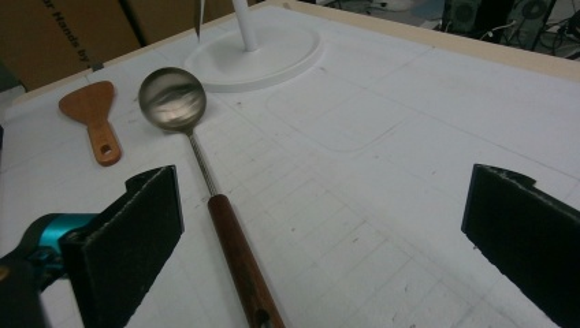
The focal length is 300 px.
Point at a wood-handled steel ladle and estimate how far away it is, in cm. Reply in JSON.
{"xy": [171, 93], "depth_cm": 32.2}
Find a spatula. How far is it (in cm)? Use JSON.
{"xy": [85, 105], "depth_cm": 40.3}
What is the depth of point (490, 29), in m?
1.41
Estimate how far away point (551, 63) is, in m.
0.33
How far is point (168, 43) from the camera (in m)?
0.57
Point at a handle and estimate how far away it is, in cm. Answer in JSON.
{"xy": [260, 310], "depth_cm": 16.1}
